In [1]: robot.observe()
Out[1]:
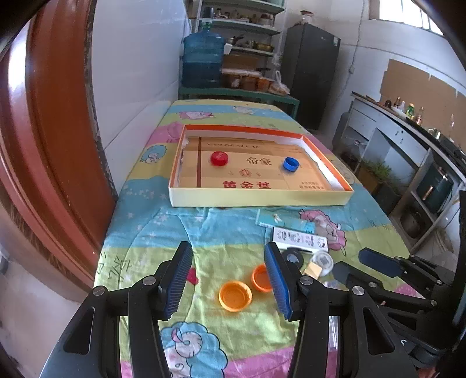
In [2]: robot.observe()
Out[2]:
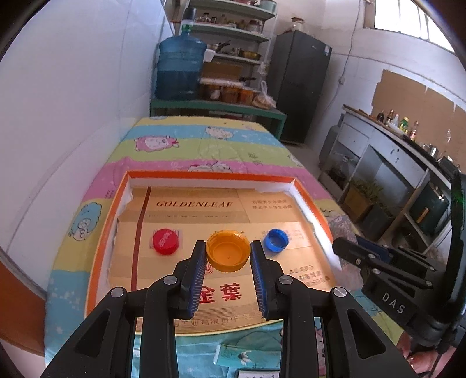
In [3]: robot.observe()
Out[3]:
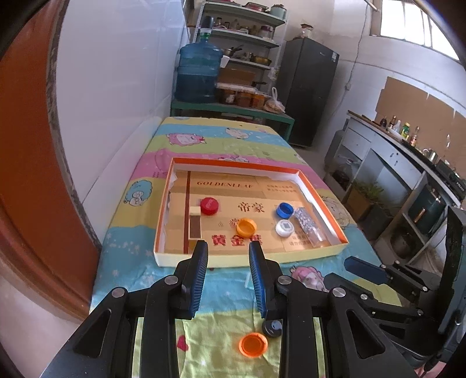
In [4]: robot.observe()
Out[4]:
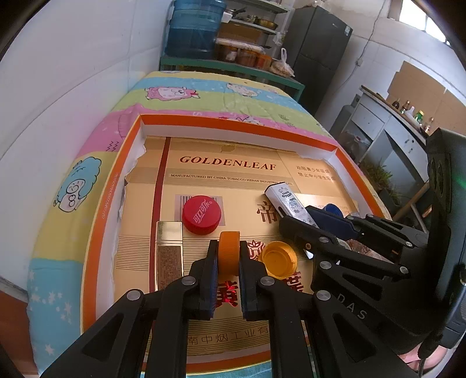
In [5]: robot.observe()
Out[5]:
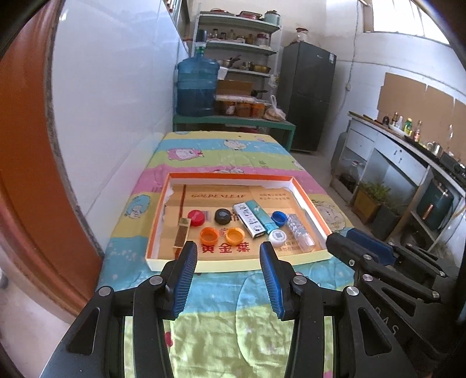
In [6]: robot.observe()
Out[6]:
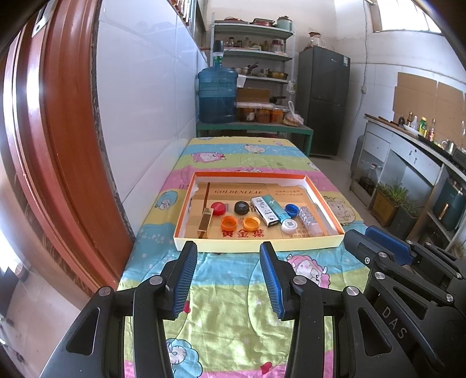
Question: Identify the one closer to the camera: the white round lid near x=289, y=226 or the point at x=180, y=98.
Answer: white round lid near x=289, y=226

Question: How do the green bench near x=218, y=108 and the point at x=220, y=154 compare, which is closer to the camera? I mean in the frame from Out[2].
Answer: point at x=220, y=154

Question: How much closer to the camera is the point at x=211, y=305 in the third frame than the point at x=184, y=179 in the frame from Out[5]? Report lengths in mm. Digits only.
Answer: 219

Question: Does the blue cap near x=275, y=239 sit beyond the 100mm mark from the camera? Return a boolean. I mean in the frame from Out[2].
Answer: True

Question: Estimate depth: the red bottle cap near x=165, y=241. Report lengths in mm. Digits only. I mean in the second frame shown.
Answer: 188

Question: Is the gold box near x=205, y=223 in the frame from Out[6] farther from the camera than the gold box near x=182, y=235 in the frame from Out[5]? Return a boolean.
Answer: True

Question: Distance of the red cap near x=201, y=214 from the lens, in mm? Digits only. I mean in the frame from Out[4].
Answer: 130

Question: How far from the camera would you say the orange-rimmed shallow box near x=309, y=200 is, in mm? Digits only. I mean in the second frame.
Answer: 286

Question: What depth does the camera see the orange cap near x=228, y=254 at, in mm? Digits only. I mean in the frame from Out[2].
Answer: 120

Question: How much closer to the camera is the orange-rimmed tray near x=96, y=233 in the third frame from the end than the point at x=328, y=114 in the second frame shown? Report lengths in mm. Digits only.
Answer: 1750

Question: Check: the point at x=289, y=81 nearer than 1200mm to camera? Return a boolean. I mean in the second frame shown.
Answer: False

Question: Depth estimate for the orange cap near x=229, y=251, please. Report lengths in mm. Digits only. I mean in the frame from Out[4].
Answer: 103

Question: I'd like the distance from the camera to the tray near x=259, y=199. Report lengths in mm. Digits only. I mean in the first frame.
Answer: 243

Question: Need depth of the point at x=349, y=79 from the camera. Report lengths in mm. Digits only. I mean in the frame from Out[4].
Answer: 1411

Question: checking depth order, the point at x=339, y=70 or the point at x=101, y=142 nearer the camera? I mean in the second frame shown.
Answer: point at x=101, y=142

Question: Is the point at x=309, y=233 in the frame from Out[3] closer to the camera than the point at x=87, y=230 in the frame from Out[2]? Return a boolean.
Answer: False

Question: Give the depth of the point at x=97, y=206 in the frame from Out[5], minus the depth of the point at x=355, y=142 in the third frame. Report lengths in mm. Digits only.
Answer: -952

